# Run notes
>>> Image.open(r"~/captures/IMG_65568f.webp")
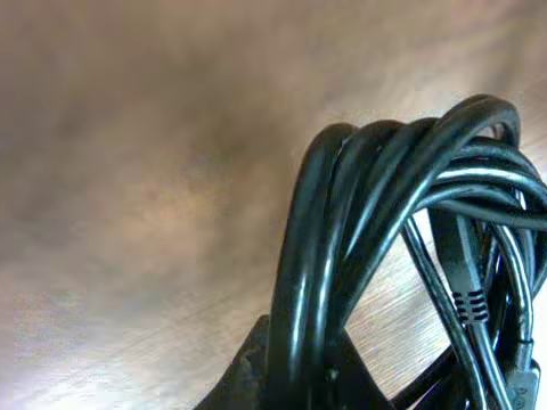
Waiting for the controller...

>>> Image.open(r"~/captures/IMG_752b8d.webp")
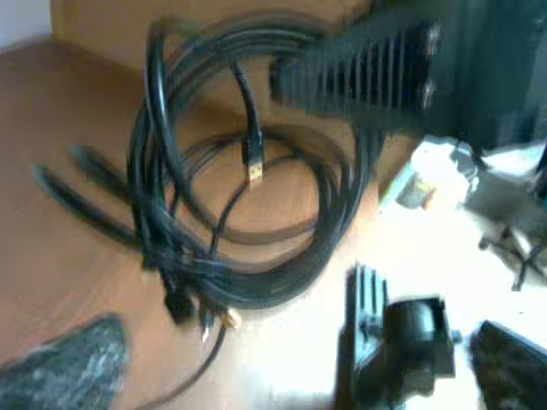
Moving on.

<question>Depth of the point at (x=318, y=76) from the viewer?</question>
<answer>Its depth is about 0.146m.</answer>
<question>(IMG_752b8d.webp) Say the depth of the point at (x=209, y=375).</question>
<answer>Maybe 0.416m.</answer>
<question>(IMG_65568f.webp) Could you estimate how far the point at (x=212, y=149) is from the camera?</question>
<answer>Around 0.169m.</answer>
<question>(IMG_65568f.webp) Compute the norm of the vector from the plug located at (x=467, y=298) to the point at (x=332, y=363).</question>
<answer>Around 0.073m.</answer>
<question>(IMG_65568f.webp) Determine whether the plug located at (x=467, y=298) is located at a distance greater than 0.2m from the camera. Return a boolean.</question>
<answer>False</answer>
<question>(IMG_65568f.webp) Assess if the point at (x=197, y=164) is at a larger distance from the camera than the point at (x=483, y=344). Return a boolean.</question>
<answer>True</answer>
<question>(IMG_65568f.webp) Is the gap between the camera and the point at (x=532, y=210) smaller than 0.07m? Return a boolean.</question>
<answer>False</answer>
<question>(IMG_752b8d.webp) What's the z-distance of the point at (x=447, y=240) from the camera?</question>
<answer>Around 2.452m.</answer>
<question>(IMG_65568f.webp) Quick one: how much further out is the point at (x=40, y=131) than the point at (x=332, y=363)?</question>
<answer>It's 0.091m farther away.</answer>
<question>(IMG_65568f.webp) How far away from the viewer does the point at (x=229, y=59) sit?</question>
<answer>It's 0.165m away.</answer>
